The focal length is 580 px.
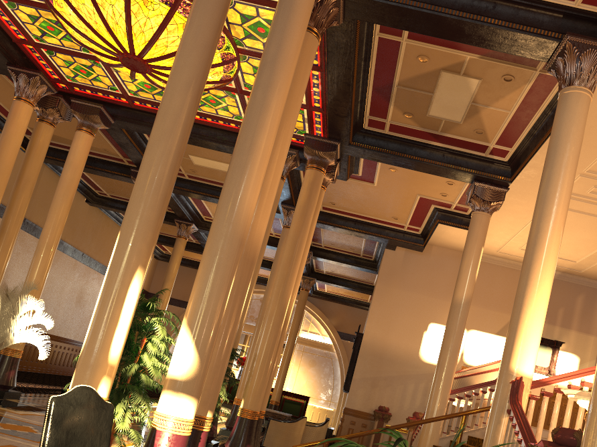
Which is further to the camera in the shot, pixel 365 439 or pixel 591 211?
pixel 365 439

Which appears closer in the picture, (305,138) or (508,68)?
(508,68)

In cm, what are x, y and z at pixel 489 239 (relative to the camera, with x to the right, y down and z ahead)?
(487, 40, 1473)

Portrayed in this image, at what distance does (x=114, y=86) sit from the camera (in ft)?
39.3

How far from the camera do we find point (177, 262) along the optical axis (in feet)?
63.0

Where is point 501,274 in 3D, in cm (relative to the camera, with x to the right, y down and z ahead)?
(561, 138, 1575)

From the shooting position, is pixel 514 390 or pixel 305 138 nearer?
pixel 514 390

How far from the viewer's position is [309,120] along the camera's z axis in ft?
35.7

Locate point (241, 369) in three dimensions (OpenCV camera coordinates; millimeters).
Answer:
(-2319, 6072, 23881)

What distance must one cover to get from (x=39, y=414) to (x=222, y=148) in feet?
20.3

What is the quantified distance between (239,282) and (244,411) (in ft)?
13.9

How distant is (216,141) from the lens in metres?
12.5

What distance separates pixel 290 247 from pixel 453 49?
164 inches

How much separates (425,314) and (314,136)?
717cm

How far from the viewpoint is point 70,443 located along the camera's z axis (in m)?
3.59

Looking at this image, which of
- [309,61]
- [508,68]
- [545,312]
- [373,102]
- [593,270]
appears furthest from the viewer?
[593,270]

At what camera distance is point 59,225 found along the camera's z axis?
11.7 meters

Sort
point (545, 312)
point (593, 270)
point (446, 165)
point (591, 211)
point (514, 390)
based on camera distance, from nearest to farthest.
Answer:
point (514, 390) → point (545, 312) → point (446, 165) → point (591, 211) → point (593, 270)

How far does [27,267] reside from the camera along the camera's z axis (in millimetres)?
17894

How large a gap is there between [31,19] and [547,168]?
8520mm

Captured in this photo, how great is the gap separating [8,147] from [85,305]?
11775mm

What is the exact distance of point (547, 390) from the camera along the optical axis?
227 inches

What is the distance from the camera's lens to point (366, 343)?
615 inches
